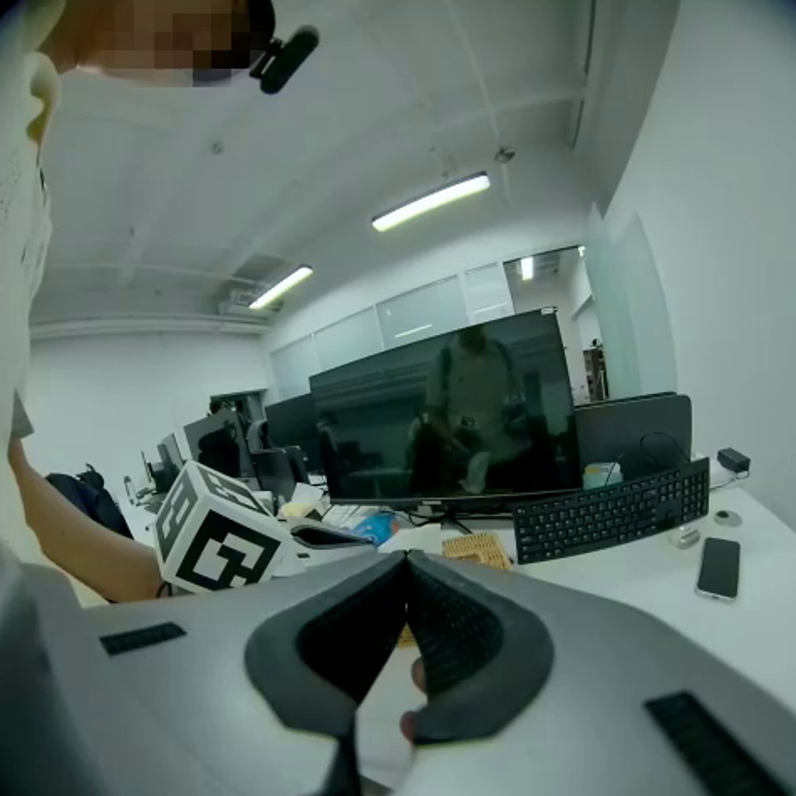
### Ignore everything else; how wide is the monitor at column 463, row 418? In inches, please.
~14.6 in

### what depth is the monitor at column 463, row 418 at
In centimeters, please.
~50.2 cm

